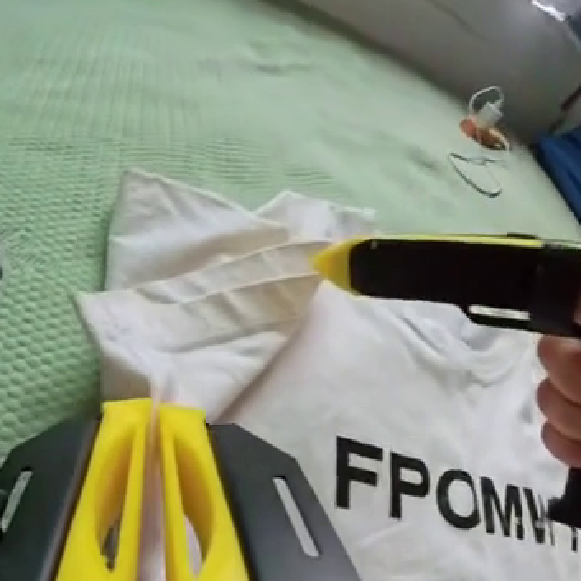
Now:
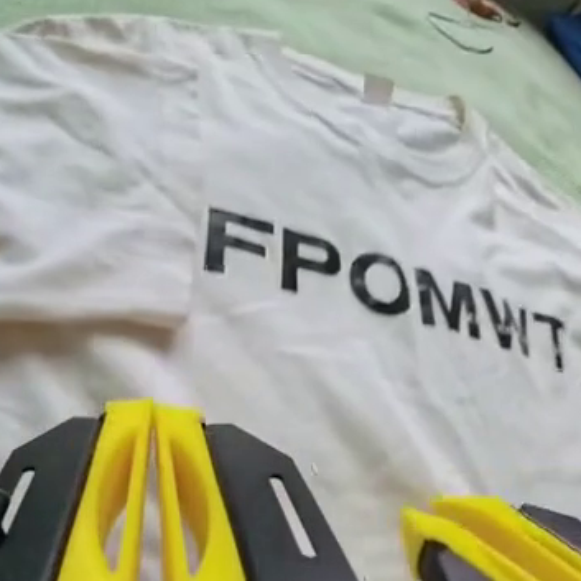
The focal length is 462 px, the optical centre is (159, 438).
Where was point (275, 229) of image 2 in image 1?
[384, 454]
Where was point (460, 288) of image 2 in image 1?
[511, 492]
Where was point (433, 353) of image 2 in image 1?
[494, 559]
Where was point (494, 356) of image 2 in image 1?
[532, 551]
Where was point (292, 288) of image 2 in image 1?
[396, 517]
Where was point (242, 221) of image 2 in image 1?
[358, 450]
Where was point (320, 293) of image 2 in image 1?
[416, 517]
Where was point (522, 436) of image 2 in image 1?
out of view
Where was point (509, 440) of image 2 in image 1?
out of view
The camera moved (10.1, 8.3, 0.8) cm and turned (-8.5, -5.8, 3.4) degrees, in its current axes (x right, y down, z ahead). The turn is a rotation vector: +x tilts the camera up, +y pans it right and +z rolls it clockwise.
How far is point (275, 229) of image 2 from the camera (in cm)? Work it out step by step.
Match in image 1: (384, 454)
Lens distortion: too large to triangulate
Estimated depth ≈ 24.6 cm
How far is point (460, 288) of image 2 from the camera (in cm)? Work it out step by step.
Match in image 1: (511, 492)
Lens distortion: too large to triangulate
Estimated depth ≈ 26.2 cm
